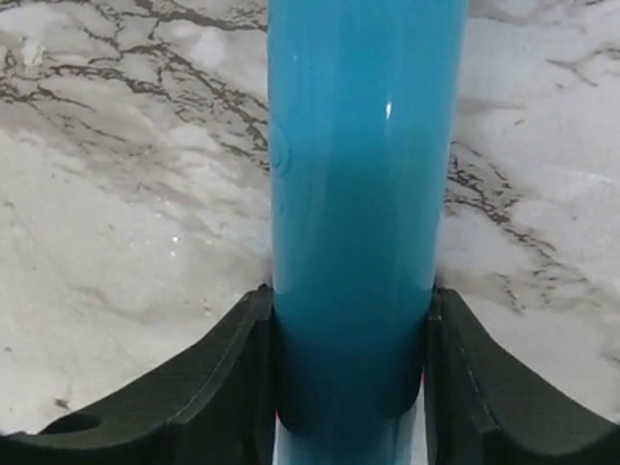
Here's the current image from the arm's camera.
Is pixel 200,354 nearer to the camera than pixel 113,324, or the other way round? Reply in plain English.
The closer one is pixel 200,354.

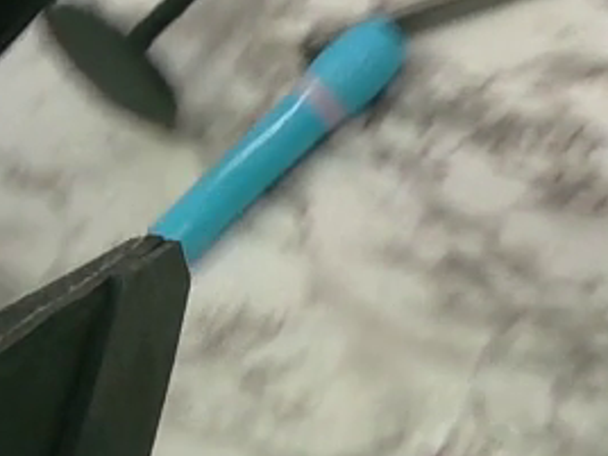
Is pixel 534,325 nearer to the camera than pixel 293,30, or the other way round? Reply in plain English.
The closer one is pixel 534,325.

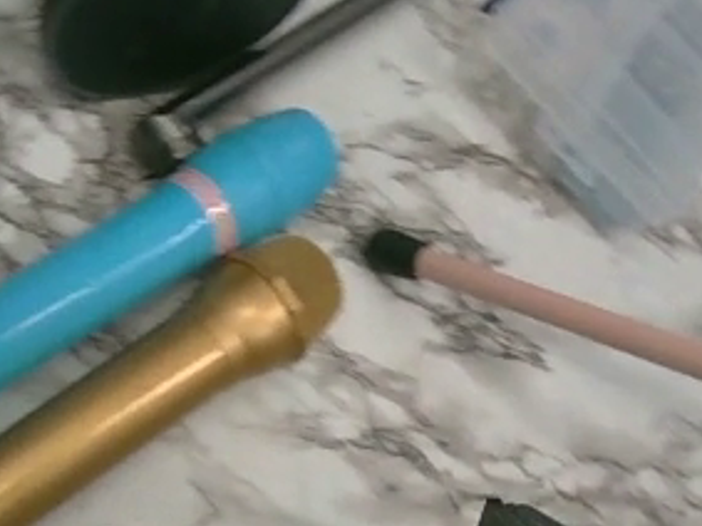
Is pixel 60,512 nearer to the camera than pixel 532,73, or the other way round? Reply in plain English.
The closer one is pixel 60,512.

